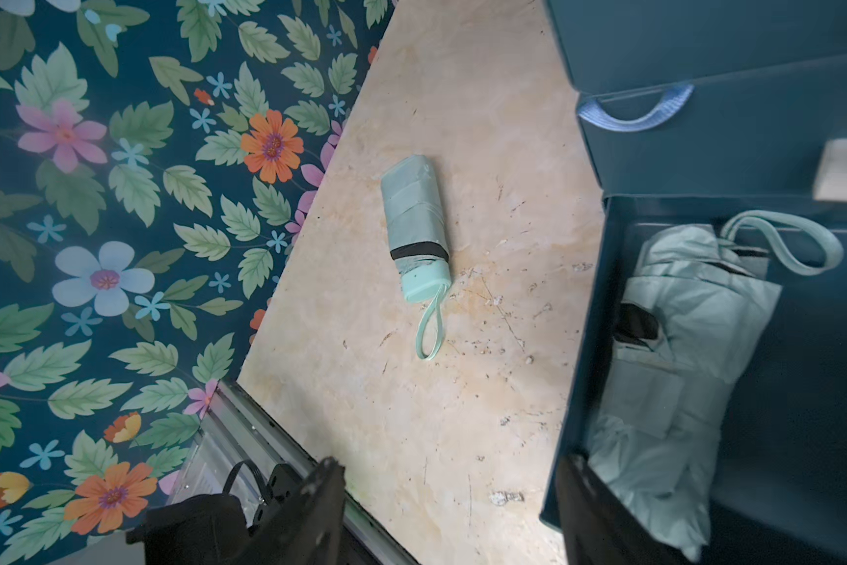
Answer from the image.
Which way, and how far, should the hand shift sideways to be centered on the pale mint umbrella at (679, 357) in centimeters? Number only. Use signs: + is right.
12
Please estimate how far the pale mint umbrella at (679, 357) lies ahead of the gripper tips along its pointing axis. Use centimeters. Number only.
8
